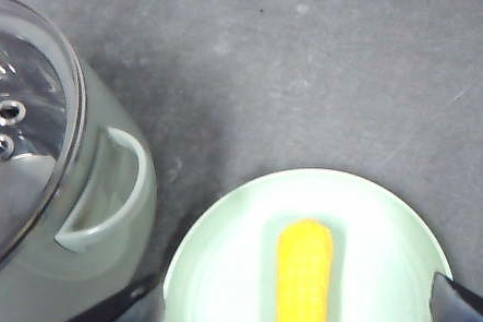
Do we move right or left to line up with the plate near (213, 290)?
left
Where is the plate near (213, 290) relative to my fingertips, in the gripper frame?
2.4 in left; 5.0 in down; 7.7 in forward
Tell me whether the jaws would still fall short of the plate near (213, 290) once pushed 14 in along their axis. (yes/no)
no
